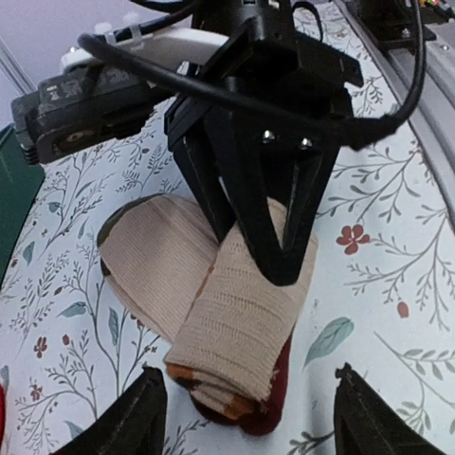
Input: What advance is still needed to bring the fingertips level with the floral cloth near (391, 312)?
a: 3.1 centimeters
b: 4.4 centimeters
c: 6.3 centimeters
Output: b
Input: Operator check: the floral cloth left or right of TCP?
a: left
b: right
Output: b
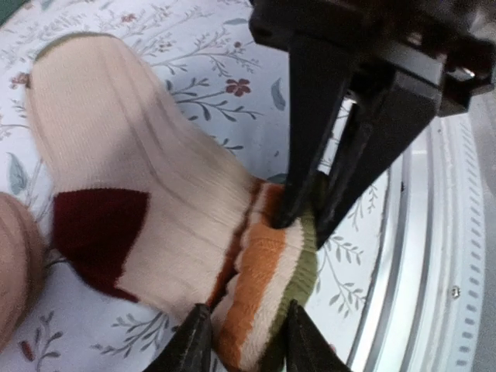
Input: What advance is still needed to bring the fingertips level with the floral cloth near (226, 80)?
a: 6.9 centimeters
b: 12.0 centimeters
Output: b
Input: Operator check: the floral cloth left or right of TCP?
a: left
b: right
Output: a
